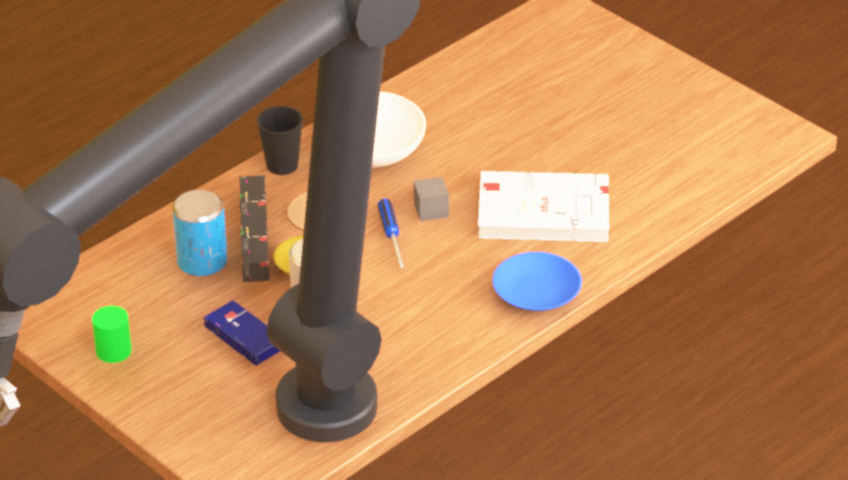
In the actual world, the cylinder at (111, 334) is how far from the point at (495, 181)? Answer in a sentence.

I get 66 centimeters.

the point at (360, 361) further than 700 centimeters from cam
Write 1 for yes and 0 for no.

0

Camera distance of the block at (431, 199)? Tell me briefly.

Estimated at 376 centimeters.

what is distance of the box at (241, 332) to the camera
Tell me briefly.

Approximately 356 centimeters.

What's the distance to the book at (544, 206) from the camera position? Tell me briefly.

Approximately 377 centimeters.

